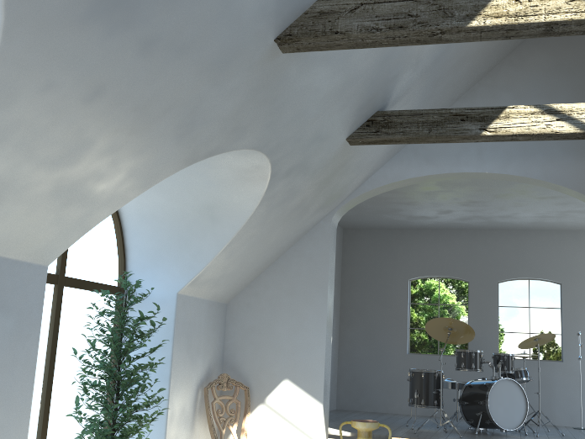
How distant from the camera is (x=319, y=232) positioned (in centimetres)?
728

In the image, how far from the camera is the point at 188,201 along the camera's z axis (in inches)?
239

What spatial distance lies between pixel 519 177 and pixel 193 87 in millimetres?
3904

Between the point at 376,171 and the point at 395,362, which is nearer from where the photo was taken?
the point at 376,171

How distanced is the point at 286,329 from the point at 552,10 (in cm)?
426

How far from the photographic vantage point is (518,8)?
383cm

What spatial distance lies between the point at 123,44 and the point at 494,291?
9.41 meters

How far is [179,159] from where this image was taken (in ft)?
14.9

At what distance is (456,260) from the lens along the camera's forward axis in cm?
1196

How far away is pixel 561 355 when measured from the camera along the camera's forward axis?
447 inches

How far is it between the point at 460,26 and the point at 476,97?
131 inches

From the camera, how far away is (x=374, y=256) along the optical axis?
1234cm

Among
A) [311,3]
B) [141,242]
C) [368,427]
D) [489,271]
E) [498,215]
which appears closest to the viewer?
[311,3]

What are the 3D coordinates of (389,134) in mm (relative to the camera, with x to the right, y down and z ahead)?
(779, -686, 5961)

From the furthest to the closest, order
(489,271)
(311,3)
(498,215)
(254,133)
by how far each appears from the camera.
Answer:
(489,271)
(498,215)
(254,133)
(311,3)

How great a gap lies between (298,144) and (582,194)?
284 cm

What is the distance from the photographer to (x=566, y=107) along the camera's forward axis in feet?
18.4

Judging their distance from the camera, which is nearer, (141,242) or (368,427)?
(141,242)

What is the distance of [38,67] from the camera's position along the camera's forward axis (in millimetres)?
3154

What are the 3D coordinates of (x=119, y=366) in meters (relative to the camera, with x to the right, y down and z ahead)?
(-1.24, 1.05, 5.40)

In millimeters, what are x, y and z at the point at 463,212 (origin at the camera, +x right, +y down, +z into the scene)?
(2438, -104, 10614)

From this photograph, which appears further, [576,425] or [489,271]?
[489,271]

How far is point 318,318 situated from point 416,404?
3051 millimetres
